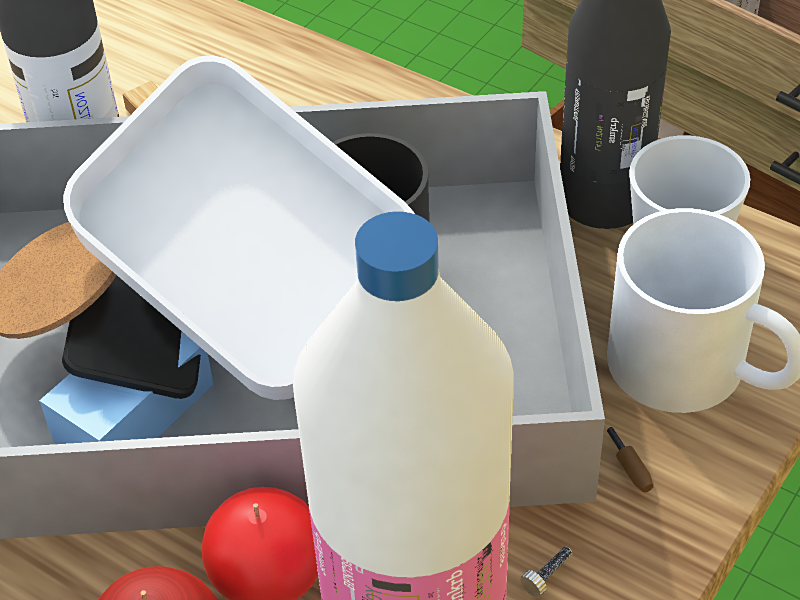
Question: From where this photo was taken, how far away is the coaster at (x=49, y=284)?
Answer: 87.4 centimeters

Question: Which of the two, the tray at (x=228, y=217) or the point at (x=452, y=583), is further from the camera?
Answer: the tray at (x=228, y=217)

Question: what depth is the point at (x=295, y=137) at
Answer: 87.0 centimeters

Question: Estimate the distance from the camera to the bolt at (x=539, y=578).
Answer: 79.4 centimeters

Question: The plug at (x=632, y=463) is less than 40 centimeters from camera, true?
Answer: nope

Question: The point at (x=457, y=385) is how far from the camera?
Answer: 57.2 centimeters

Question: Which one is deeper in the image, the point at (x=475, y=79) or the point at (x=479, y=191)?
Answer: the point at (x=475, y=79)

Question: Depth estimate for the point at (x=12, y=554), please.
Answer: 83.0 centimeters

